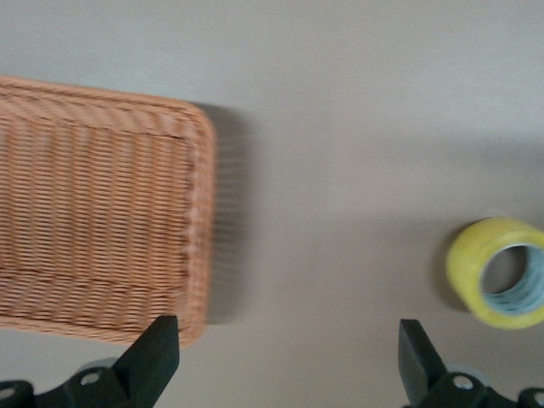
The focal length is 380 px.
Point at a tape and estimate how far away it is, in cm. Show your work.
Pixel: (521, 306)
Edge pixels: (484, 321), (531, 227)
Size in pixels = √((531 - 484)² + (321 - 227)²) = 105 px
Physical size ≈ 10.9 cm
Depth = focal length · physical size / size in pixels = 380 · 10.9 / 105 = 39.4 cm
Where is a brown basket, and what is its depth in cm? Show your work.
Pixel: (108, 178)
Edge pixels: (100, 338), (108, 91)
Size in pixels = √((108 - 100)² + (338 - 91)²) = 247 px
Physical size ≈ 24.3 cm
Depth = focal length · physical size / size in pixels = 380 · 24.3 / 247 = 37.4 cm
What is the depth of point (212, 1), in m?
0.370
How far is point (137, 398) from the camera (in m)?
0.116
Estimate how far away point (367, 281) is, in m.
0.430
